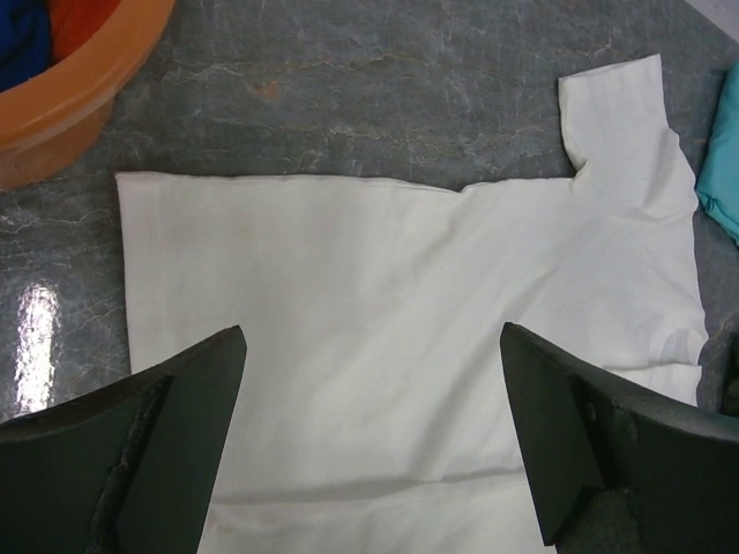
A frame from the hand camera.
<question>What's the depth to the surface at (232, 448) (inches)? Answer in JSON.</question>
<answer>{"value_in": 11.1}</answer>
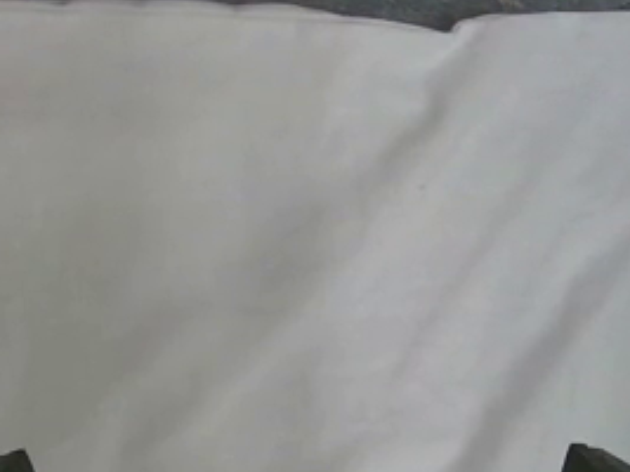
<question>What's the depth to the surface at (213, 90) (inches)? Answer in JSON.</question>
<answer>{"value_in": 13.0}</answer>
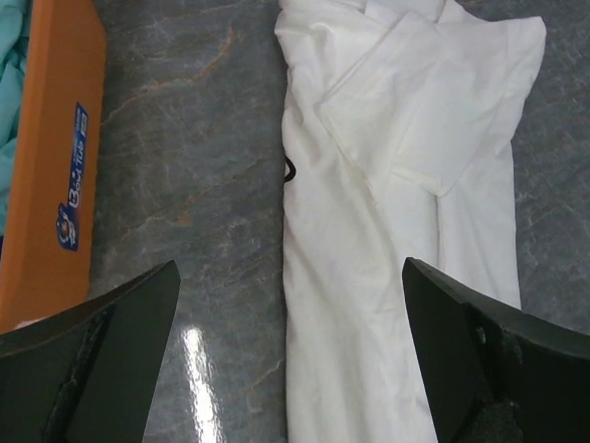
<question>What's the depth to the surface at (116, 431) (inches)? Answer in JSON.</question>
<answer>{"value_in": 3.8}</answer>
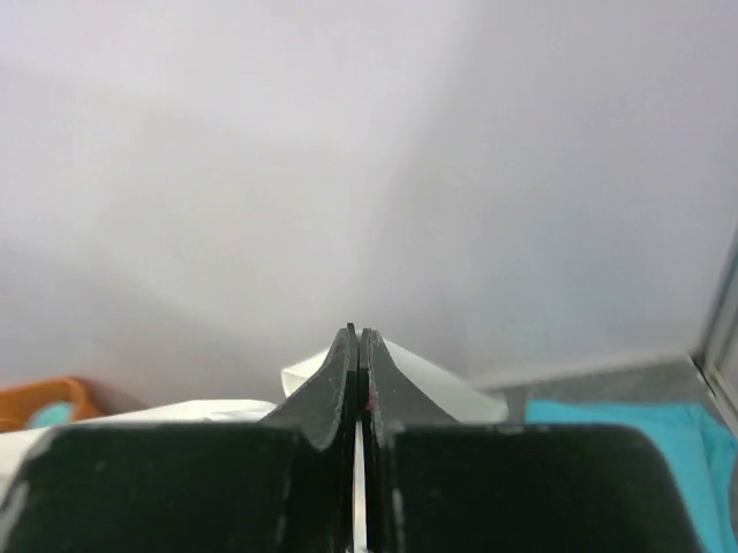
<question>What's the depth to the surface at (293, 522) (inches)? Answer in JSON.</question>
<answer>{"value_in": 1.5}</answer>
